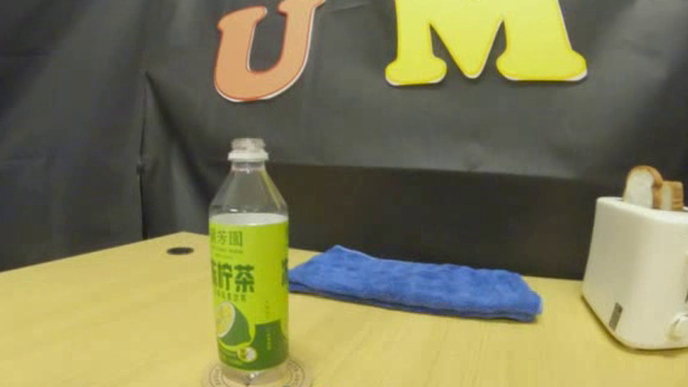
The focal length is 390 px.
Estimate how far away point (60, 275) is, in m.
0.55
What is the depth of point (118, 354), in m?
0.33
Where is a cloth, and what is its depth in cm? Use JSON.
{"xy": [442, 289], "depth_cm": 48.0}
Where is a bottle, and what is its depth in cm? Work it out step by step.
Pixel: (248, 212)
Edges: (211, 263), (286, 263)
Apparent size = 286 - 211 = 75 px
Actual size ~ 5.3 cm
Depth = focal length * actual size / apparent size = 390 * 5.3 / 75 = 27.6 cm
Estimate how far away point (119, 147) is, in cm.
96.2
